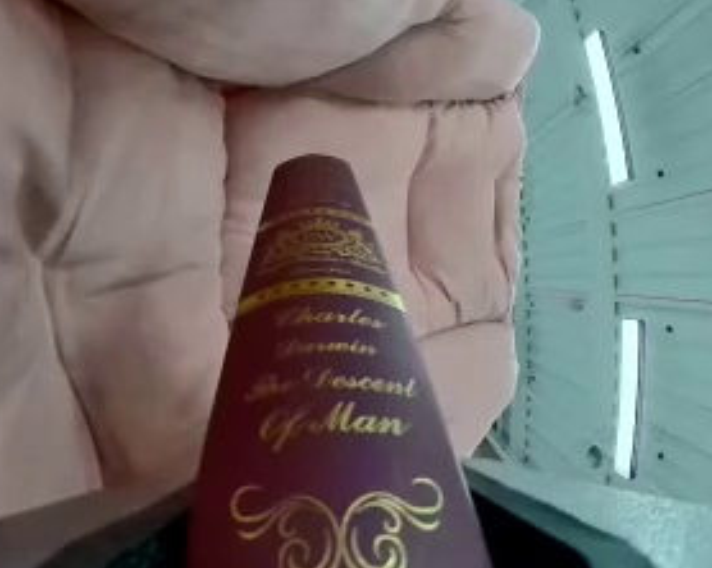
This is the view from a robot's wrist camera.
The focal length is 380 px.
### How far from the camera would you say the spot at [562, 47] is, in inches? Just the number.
102.8

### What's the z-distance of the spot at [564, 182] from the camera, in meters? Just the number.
3.061

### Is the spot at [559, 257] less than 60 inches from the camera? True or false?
False.

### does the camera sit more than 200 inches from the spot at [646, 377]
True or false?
False.

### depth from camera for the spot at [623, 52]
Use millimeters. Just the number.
2034

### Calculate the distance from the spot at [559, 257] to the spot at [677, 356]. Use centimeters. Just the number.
144.9

